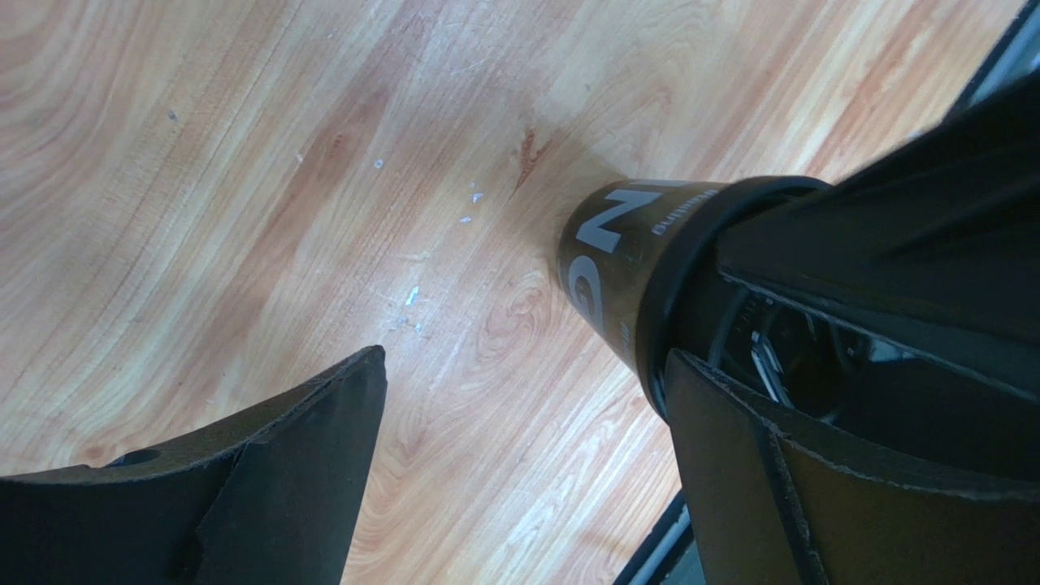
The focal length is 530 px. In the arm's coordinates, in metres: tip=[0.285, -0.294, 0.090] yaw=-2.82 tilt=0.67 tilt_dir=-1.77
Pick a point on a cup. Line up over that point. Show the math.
Cup: at (611, 262)
Going straight down, the gripper lands at: (453, 287)
Gap right in the image: about 0.041 m
Gap up in the image: about 0.021 m
Image right, in the arm's axes = (cos(yaw), sin(yaw)) = (cos(-2.82), sin(-2.82)) = (-0.949, -0.316)
Image up, in the arm's axes = (-sin(yaw), cos(yaw)) = (0.316, -0.949)
Move = gap right * image right + gap up * image up = 0.041 * (-0.949, -0.316) + 0.021 * (0.316, -0.949) = (-0.032, -0.033) m
Target = tip + move = (0.285, -0.294) + (-0.032, -0.033) = (0.253, -0.327) m
Length of the move = sqrt((-0.032)^2 + (-0.033)^2) = 0.046 m
Lined up already (within 0.02 m)? 0.046 >= 0.02, so no
